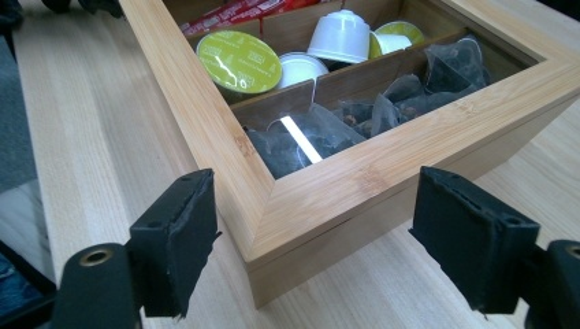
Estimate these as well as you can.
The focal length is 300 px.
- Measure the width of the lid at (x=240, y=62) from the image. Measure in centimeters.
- 5.3 centimeters
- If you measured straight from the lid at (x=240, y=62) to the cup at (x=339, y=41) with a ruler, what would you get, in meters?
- 0.073 meters
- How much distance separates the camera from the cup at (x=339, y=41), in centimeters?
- 20.5 centimeters
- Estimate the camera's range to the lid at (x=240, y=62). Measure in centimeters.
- 18.0 centimeters
